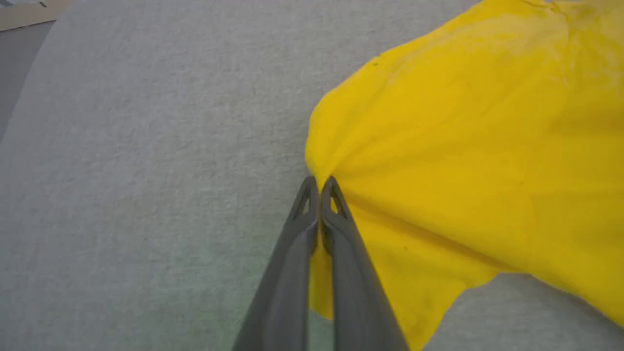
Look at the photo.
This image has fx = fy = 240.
Calculate the distance from point (207, 170) to point (93, 65). Measure in cm.
around 13.6 cm

Report the depth value at point (148, 140). Measure in cm.
around 13.6 cm

So how far away from us is point (523, 225) in this picture in cm?
around 10.7 cm

Which one is farther, camera-wise: point (125, 166) or point (93, 65)?
point (93, 65)

the depth at point (70, 100) in cm?
around 15.9 cm

How far from point (125, 166) is point (70, 100) in cm?
around 8.3 cm

Depth to point (207, 170), please. Measure in cm.
around 12.4 cm

Estimate the camera's range to point (162, 36). Measure in cm.
around 16.3 cm

